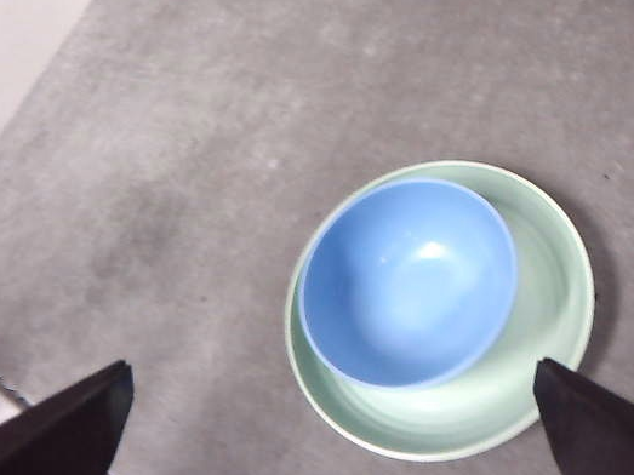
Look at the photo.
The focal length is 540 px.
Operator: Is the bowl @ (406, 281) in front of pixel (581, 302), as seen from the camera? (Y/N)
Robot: N
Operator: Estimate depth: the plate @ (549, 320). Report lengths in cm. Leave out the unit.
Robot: 33.0
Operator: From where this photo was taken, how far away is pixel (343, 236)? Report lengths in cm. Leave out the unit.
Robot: 38.0
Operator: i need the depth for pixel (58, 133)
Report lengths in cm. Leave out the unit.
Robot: 68.8
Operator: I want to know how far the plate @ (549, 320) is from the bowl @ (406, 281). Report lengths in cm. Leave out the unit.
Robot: 9.6
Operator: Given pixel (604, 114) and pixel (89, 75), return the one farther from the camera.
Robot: pixel (89, 75)
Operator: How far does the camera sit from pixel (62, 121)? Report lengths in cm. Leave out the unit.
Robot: 69.7
